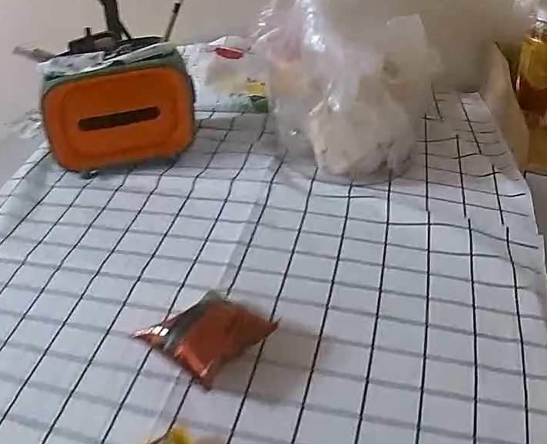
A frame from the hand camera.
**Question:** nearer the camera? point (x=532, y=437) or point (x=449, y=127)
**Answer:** Point (x=532, y=437)

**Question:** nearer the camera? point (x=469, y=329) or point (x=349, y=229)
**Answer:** Point (x=469, y=329)

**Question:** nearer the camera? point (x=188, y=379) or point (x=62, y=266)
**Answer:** Point (x=188, y=379)

